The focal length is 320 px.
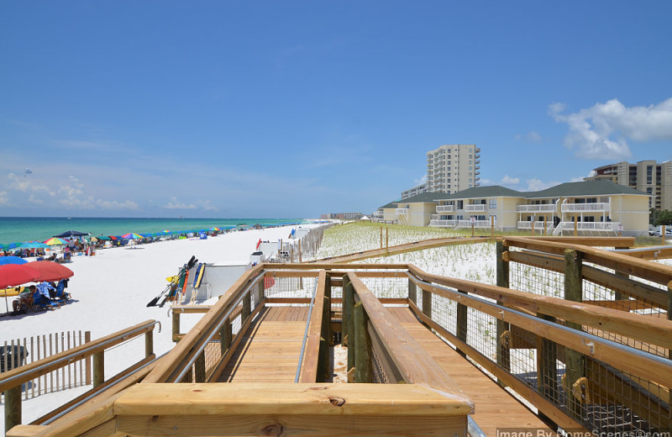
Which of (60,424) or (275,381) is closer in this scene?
(60,424)

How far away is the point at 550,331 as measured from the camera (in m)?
2.69

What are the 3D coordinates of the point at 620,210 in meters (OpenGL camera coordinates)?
(30.29, 0.85, -34.28)

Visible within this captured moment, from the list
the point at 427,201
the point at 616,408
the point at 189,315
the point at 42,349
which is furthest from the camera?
the point at 427,201

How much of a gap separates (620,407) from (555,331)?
2.30m

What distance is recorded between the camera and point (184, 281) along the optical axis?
14.6 metres

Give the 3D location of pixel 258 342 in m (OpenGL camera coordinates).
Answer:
(-1.23, -1.96, -5.08)

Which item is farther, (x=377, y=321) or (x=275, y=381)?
(x=275, y=381)

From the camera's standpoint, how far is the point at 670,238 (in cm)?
3036

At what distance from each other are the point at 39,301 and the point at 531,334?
18.0 m

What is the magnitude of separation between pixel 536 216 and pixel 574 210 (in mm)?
5326

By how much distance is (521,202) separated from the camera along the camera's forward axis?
4303 cm

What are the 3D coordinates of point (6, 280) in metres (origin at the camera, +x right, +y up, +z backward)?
(-11.42, -2.14, -11.15)

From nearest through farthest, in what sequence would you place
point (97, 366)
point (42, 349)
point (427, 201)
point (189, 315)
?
1. point (97, 366)
2. point (42, 349)
3. point (189, 315)
4. point (427, 201)

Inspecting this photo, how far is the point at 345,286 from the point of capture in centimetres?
509

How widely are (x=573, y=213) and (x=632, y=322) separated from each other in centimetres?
4250

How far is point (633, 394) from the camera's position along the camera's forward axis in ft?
10.6

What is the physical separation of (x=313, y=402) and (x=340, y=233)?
153 feet

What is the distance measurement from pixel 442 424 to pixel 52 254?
42627mm

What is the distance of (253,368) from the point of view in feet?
14.0

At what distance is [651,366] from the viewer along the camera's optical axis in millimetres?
1816

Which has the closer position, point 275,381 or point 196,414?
point 196,414

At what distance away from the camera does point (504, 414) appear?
10.3 feet
